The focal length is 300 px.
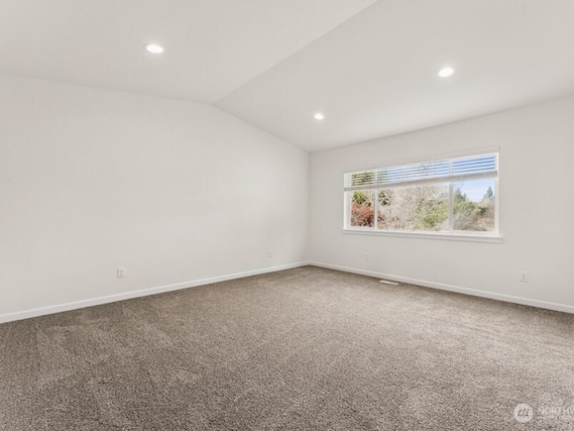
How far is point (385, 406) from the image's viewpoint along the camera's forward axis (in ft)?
5.70

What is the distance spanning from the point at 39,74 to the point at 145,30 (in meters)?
1.54

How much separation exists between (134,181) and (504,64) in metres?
4.35

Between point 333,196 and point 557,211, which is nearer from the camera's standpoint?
point 557,211

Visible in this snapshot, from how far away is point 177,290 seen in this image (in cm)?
434

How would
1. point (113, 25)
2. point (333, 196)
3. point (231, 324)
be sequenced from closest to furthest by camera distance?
point (113, 25), point (231, 324), point (333, 196)

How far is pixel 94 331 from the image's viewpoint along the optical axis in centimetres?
288

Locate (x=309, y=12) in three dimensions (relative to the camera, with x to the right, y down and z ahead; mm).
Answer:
(183, -1659, 2471)

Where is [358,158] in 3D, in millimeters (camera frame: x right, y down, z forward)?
(1298, -1023, 5449)

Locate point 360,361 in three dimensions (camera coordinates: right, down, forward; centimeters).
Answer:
(55, 110, 227)

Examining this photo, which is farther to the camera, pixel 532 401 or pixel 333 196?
pixel 333 196

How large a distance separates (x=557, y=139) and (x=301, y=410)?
3.95m

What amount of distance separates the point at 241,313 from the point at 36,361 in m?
1.74

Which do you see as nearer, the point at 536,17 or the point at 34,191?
the point at 536,17

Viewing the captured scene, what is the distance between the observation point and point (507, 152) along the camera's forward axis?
3.72 meters

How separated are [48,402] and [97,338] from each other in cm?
97

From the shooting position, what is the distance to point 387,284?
4.65 metres

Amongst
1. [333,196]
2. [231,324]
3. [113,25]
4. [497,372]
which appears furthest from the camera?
[333,196]

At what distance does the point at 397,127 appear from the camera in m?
4.59

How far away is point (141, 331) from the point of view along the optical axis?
2876 millimetres

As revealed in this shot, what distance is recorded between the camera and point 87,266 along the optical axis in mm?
3653

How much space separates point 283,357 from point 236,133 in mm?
3759

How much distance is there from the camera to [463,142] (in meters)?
4.12
